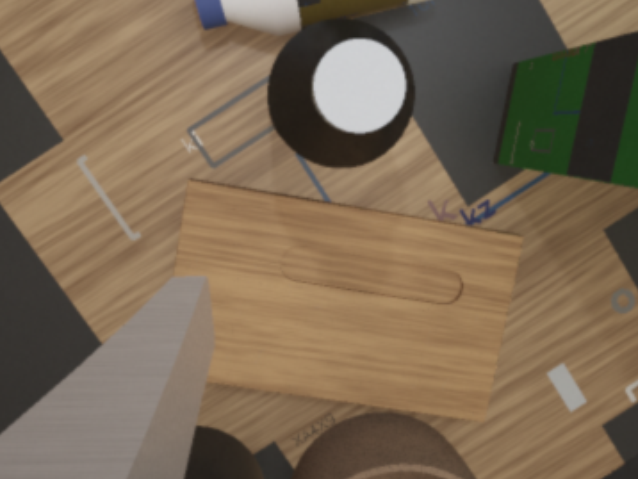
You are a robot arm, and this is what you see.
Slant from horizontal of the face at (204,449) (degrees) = 88
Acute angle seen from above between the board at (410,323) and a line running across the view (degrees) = 10
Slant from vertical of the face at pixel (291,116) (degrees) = 25
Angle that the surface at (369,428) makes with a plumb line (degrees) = 3
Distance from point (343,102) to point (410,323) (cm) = 22.5
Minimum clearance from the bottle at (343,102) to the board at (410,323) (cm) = 2.6
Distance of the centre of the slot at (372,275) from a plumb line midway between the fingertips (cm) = 7.6
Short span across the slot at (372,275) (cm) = 2.2
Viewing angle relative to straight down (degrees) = 10
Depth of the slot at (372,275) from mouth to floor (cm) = 0.5
